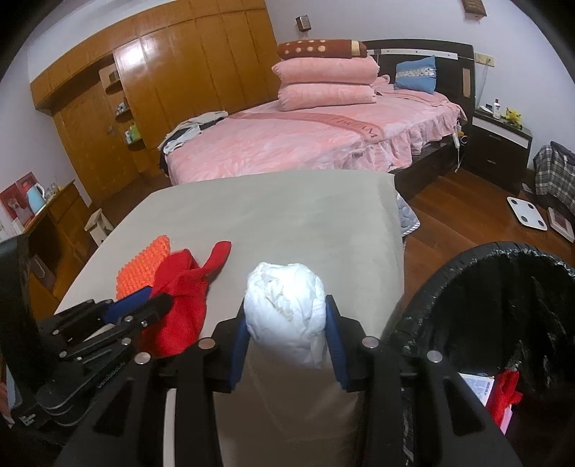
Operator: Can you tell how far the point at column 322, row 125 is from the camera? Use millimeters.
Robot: About 795 mm from the camera.
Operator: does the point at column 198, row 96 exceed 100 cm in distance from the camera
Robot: Yes.
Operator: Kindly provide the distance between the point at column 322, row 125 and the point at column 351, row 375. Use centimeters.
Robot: It comes to 91.0 cm.
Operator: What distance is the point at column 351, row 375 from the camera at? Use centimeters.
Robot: 6.4 cm, roughly.
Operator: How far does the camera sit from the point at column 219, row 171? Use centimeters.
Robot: The point at column 219, row 171 sits about 61.5 cm away.
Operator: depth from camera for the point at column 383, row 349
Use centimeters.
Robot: 7.1 cm or so.
